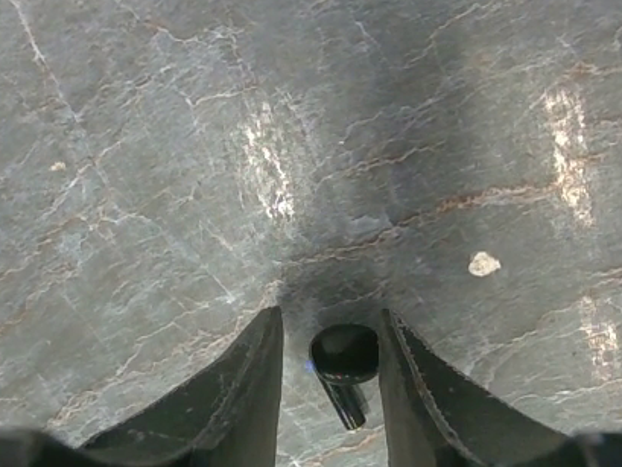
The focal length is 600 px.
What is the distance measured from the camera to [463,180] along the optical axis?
0.451 feet

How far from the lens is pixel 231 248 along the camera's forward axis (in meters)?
0.15

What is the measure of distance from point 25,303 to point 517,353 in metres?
0.14

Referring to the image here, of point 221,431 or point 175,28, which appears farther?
point 175,28

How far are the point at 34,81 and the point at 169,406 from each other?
10.4cm

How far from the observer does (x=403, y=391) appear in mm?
94

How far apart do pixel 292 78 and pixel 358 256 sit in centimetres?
4.6

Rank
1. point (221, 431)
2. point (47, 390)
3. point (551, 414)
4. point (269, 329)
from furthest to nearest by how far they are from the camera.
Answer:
point (47, 390)
point (551, 414)
point (269, 329)
point (221, 431)

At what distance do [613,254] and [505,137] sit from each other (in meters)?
0.04

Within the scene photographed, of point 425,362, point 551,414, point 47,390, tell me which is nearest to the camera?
point 425,362

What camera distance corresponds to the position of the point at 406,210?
0.14 m

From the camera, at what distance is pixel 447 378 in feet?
0.32

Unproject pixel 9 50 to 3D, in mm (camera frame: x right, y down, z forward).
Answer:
(-76, -46, 153)

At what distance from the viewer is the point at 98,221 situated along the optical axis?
6.33 inches

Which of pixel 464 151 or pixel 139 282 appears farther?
pixel 139 282

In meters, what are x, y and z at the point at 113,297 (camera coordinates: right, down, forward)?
(-0.054, 0.018, 0.166)

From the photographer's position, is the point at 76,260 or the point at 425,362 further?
the point at 76,260

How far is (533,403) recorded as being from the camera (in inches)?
5.86

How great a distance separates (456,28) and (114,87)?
0.274 ft

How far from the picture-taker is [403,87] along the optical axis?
5.30 inches

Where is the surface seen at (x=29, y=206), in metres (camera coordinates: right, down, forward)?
(-0.076, -0.007, 0.164)

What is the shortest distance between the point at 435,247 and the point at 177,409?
0.258 ft

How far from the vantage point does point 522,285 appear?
0.463ft
